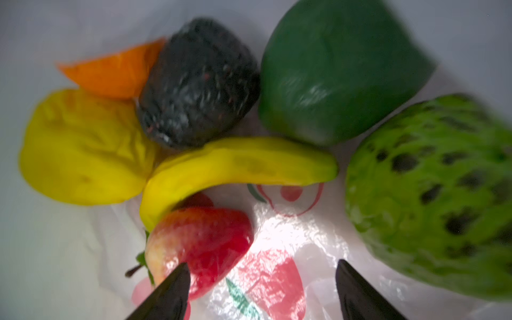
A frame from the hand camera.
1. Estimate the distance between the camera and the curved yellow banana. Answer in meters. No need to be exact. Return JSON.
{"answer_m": 0.11}
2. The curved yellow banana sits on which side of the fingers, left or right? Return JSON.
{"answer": "left"}
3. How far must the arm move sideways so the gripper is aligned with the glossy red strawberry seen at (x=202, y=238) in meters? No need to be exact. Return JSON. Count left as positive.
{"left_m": 0.03}
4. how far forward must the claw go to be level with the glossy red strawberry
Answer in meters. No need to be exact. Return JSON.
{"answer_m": 0.02}
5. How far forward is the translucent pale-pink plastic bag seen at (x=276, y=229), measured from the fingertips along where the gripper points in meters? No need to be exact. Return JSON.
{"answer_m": 0.04}
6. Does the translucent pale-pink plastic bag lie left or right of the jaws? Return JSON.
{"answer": "right"}
